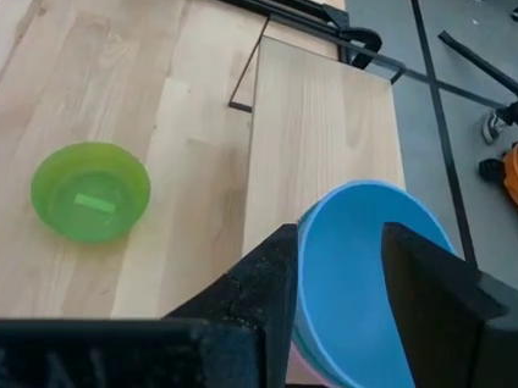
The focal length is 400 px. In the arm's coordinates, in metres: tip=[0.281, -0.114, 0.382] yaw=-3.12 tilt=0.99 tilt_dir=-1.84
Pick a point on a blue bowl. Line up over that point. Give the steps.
Blue bowl: pixel (345, 333)
Going straight down, the gripper lands at: (156, 377)
Error right in the picture ≈ 0.117 m
Error up in the picture ≈ 0.019 m
Picture right, in the arm's axes = (cos(yaw), sin(yaw)) = (cos(-3.12), sin(-3.12)) = (-1.000, -0.022)
Picture up, in the arm's axes = (-sin(yaw), cos(yaw)) = (0.022, -1.000)
Move = error right * picture right + error up * picture up = 0.117 * (-1.000, -0.022) + 0.019 * (0.022, -1.000) = (-0.117, -0.022) m
Target = tip + move = (0.281, -0.114) + (-0.117, -0.022) = (0.164, -0.136) m
Length of the move = sqrt((-0.117)^2 + (-0.022)^2) = 0.119 m
Already lined up (within 0.02 m)? 0.119 >= 0.02, so no
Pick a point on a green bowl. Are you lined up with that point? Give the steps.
Green bowl: pixel (91, 181)
Going straight down, the gripper lands at: (156, 377)
Error right in the picture ≈ -0.116 m
Error up in the picture ≈ 0.205 m
Picture right, in the arm's axes = (cos(yaw), sin(yaw)) = (cos(-3.12), sin(-3.12)) = (-1.000, -0.022)
Picture up, in the arm's axes = (-sin(yaw), cos(yaw)) = (0.022, -1.000)
Move = error right * picture right + error up * picture up = -0.116 * (-1.000, -0.022) + 0.205 * (0.022, -1.000) = (0.121, -0.202) m
Target = tip + move = (0.281, -0.114) + (0.121, -0.202) = (0.402, -0.316) m
Length of the move = sqrt(0.121^2 + (-0.202)^2) = 0.235 m
Lined up (within 0.02 m)? 0.235 >= 0.02, so no
